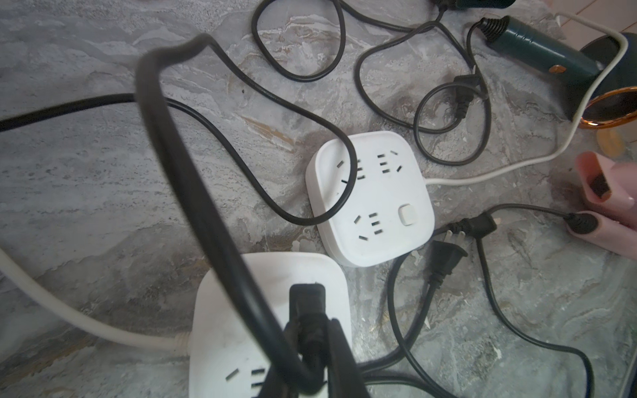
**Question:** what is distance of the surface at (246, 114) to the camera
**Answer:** It's 0.187 m away.

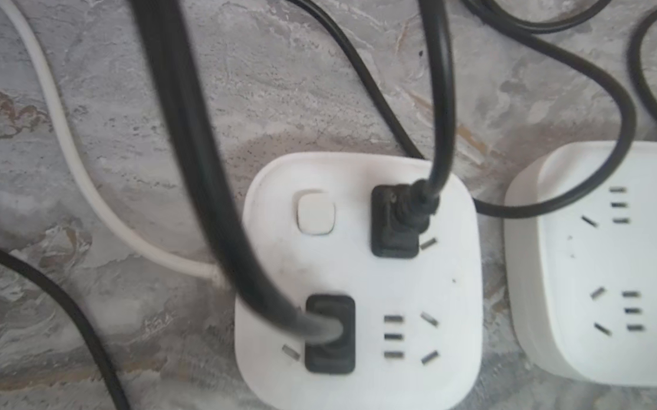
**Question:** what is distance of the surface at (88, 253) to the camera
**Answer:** It's 0.172 m away.

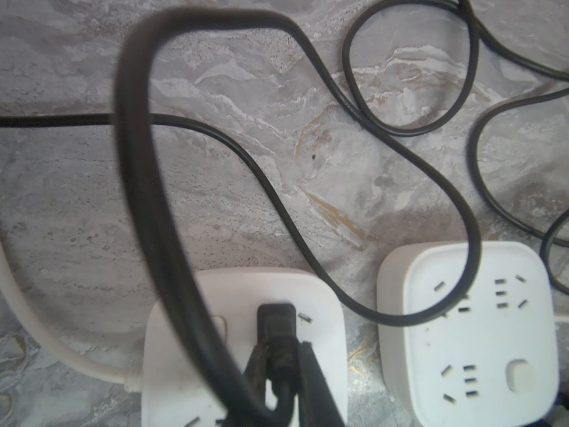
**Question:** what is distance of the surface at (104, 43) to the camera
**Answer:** It's 0.142 m away.

